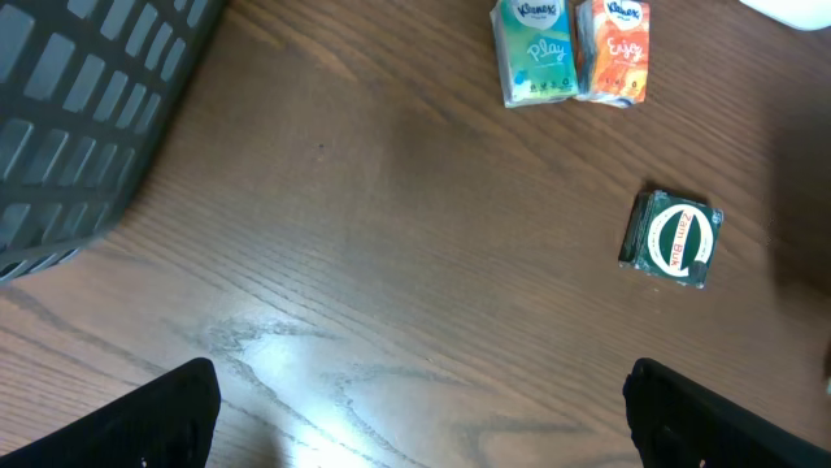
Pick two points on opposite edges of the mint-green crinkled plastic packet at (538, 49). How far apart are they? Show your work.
Real size ≈ 5.2 cm
Opposite edges: (497, 55), (570, 45)
Size in pixels = √((570 − 497)² + (55 − 45)²) = 74 px
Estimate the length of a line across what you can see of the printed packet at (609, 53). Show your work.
Real size ≈ 5.2 cm
Opposite edges: (579, 53), (648, 53)
Size in pixels = 648 − 579 = 69 px
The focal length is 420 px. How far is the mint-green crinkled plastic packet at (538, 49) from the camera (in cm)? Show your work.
Depth = focal length × real size ÷ size in pixels = 420 × 5.2 ÷ 74 = 29.5 cm
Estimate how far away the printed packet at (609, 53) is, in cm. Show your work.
Depth = focal length × real size ÷ size in pixels = 420 × 5.2 ÷ 69 = 31.7 cm
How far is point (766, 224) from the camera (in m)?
0.359
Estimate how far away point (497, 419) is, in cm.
33.7
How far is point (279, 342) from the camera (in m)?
0.316
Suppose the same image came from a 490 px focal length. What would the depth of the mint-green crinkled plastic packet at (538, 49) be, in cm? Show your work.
Depth = focal length × real size ÷ size in pixels = 490 × 5.2 ÷ 74 = 34.4 cm
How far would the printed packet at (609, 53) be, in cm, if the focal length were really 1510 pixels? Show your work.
Depth = focal length × real size ÷ size in pixels = 1510 × 5.2 ÷ 69 = 113.8 cm
